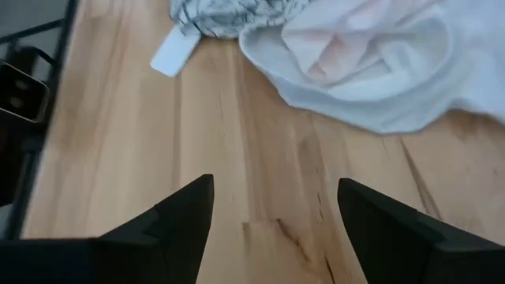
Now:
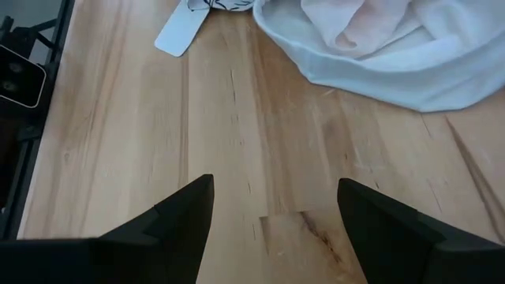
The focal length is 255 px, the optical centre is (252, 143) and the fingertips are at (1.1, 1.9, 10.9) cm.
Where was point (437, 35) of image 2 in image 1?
[393, 69]
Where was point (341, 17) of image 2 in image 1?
[315, 49]
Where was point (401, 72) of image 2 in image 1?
[363, 100]
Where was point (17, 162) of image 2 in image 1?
[21, 171]
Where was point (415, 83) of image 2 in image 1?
[375, 109]
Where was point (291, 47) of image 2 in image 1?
[271, 76]
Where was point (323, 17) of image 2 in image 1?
[300, 48]
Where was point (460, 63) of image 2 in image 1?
[410, 94]
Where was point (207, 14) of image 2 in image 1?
[199, 40]
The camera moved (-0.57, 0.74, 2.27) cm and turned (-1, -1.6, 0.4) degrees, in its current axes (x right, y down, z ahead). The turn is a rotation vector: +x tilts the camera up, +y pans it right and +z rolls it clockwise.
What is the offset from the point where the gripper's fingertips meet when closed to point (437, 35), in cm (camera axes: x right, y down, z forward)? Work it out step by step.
In image 1: (393, 69)
Lens distortion: small
Corrected for the turn = (393, 69) rotated by (1, 1.6, -0.4) degrees = (403, 62)
Disparity in x = 403 - 437 = -34 px
Pixels from centre = 403 - 252 = 151 px
Depth = (focal length * move right - pixels from centre * move ahead) / disparity = (255 * (-0.57) - 151 * 2.27) / (-34) = (-145.35 - 342.77) / (-34) = -488.12 / (-34) = 14.4 cm
Right of the camera ≈ 10.6 cm
Down from the camera ≈ -6.2 cm
From the fingertips = (right, down, depth) - fingertips = (10.6, -6.2, 14.4) - (1.1, 1.9, 10.9) = (9.5, -8.1, 3.5) cm
Between the fingers? no
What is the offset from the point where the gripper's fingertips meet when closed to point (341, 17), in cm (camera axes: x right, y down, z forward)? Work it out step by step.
In image 1: (315, 49)
Lens distortion: small
Corrected for the turn = (315, 49) rotated by (1, 1.6, -0.4) degrees = (322, 43)
Disparity in y = 43 - 17 = 26 px
Pixels from centre = 43 - 143 = -100 px
Depth = (focal length * move down - pixels from centre * move ahead) / disparity = (255 * 0.74 - (-100) * 2.27) / 26 = (188.7 - (-227)) / 26 = 415.7 / 26 = 16.0 cm
Right of the camera = (x - centre x) * depth / focal length = (341 - 252) * 16.0 / 255 = 5.6 cm
Down from the camera = (y - centre y) * depth / focal length = (17 - 143) * 16.0 / 255 = -7.9 cm
From the fingertips = (right, down, depth) - fingertips = (5.6, -7.9, 16.0) - (1.1, 1.9, 10.9) = (4.5, -9.8, 5.1) cm
Between the fingers? no
